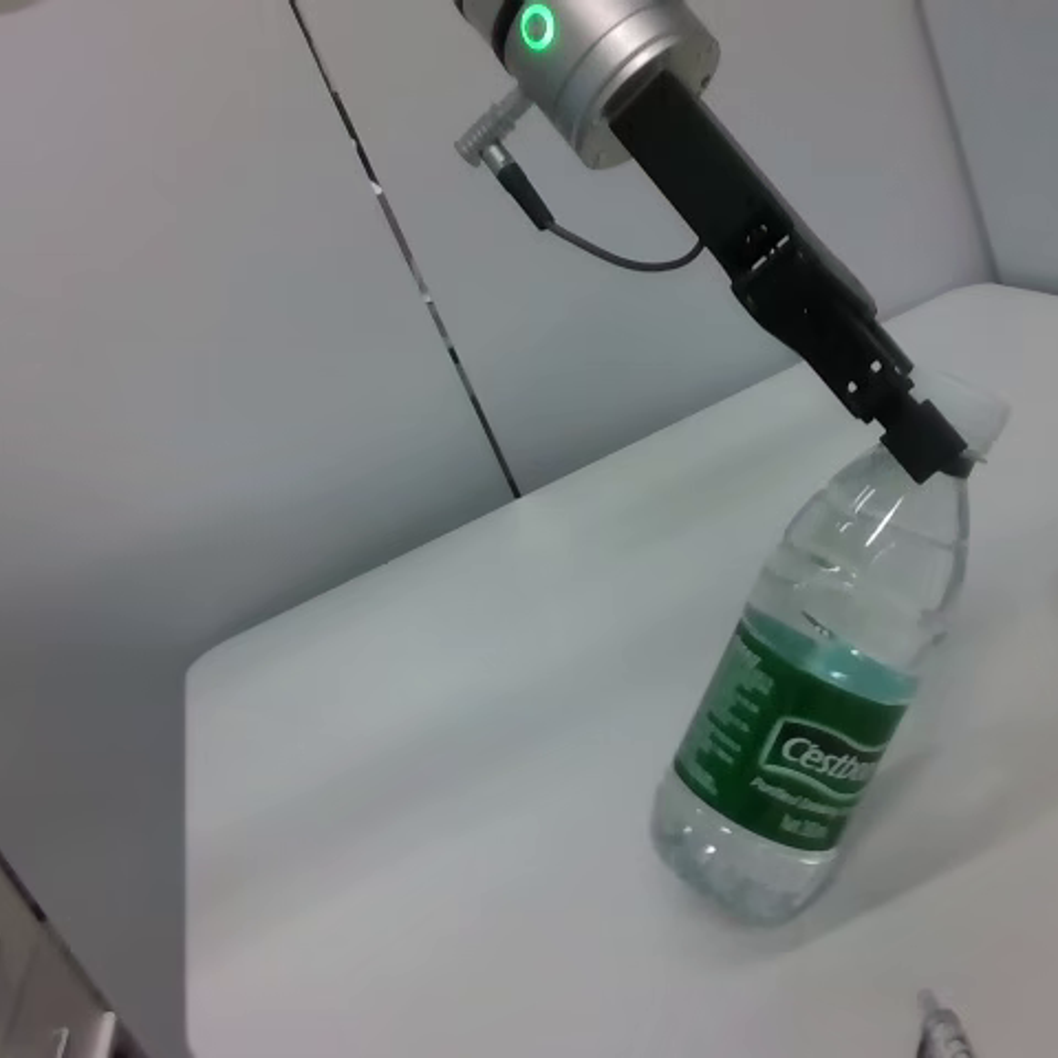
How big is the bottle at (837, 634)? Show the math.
True size ≈ 15.1 cm
Edge pixels: (713, 898), (911, 479)
Size in the image = √((911 - 713)² + (898 - 479)²) = 463 px
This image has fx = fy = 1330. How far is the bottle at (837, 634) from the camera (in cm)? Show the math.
Distance from the camera = focal length × true size / size in the image = 1330 × 15.1 / 463 = 43.4 cm
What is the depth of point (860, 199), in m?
0.90
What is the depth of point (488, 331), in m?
0.88
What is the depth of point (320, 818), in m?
0.61
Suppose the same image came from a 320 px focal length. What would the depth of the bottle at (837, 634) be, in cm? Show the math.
Distance from the camera = focal length × true size / size in the image = 320 × 15.1 / 463 = 10.4 cm
